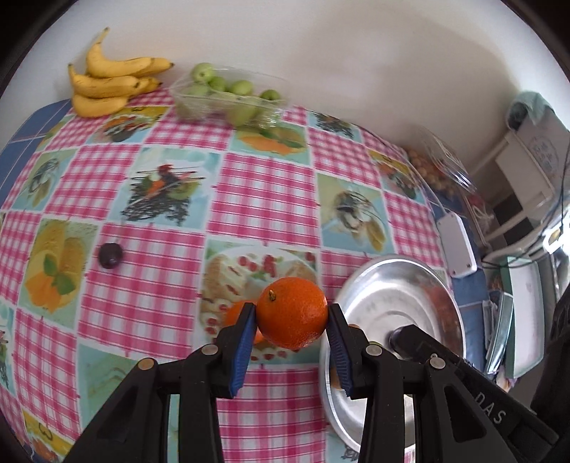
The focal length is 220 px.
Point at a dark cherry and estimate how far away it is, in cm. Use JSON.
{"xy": [109, 251], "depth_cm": 15.0}
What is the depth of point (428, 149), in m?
0.351
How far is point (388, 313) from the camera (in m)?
0.233
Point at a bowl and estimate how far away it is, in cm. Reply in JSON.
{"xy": [254, 111], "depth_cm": 25.9}
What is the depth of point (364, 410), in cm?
17.4
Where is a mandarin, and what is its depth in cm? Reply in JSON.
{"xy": [291, 312], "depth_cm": 10.3}
